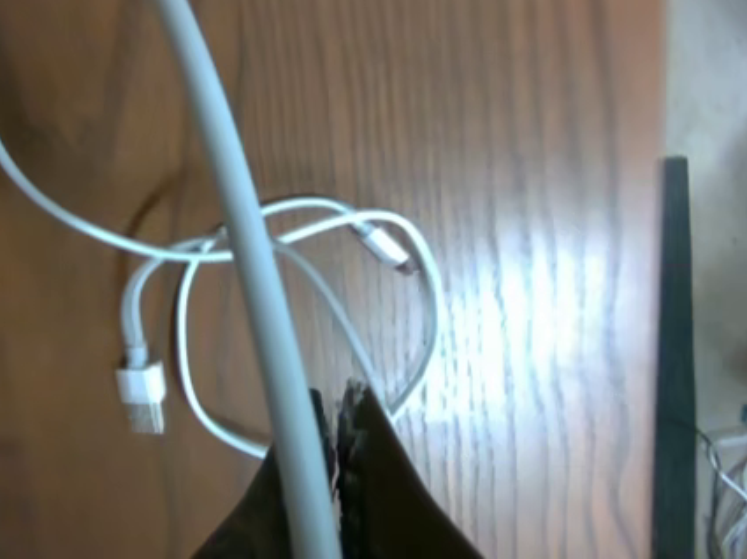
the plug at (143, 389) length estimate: 0.035 meters
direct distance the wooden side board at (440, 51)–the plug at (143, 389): 0.171 meters
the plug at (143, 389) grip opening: 0.017 meters
